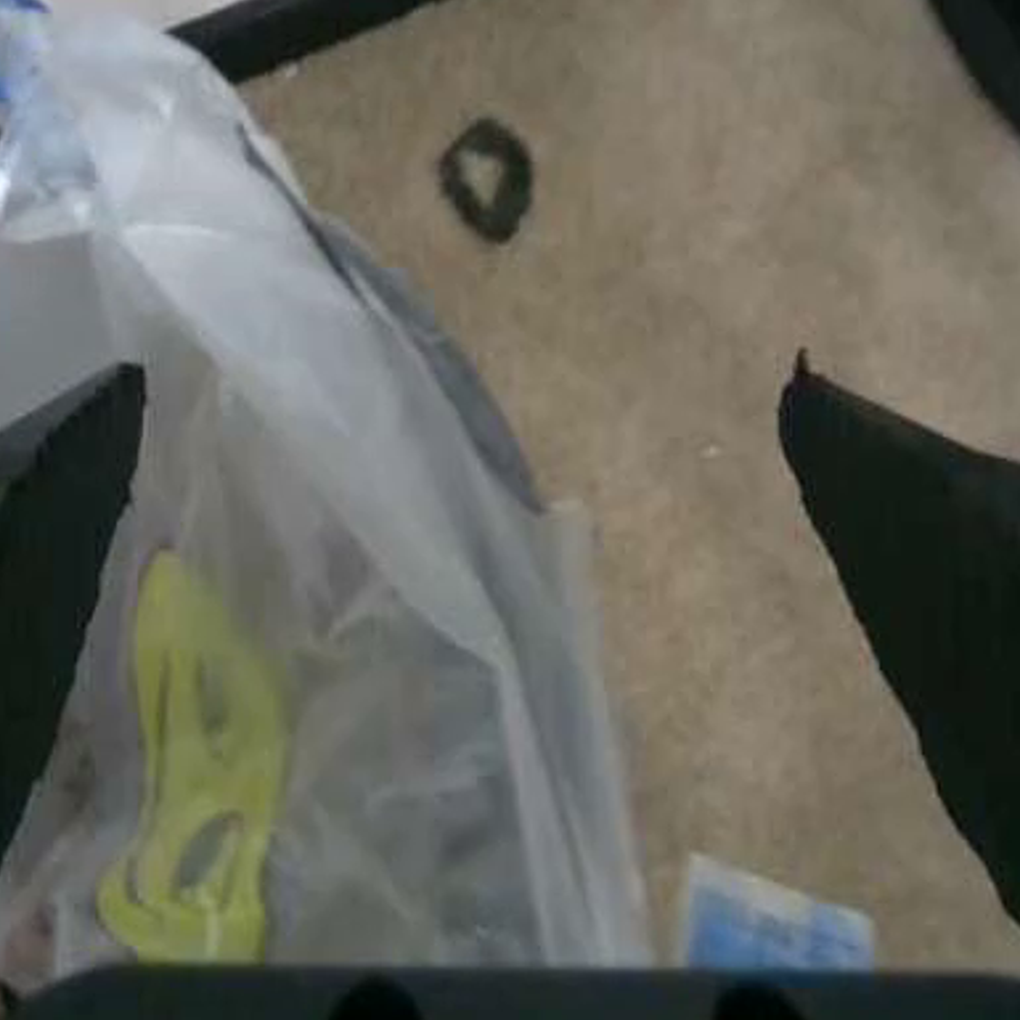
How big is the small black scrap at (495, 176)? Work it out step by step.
Real span ~ 6.2 cm
Edges: (458, 214), (525, 147)
Apparent span = sqrt((525 - 458)**2 + (214 - 147)**2) = 95 px
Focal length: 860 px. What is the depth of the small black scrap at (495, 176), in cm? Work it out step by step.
Depth = focal length * real span / apparent span = 860 * 6.2 / 95 = 56.1 cm
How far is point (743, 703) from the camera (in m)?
0.47
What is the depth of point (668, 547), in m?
0.49
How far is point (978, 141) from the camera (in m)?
0.63
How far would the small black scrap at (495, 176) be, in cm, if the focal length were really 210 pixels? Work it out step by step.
Depth = focal length * real span / apparent span = 210 * 6.2 / 95 = 13.7 cm
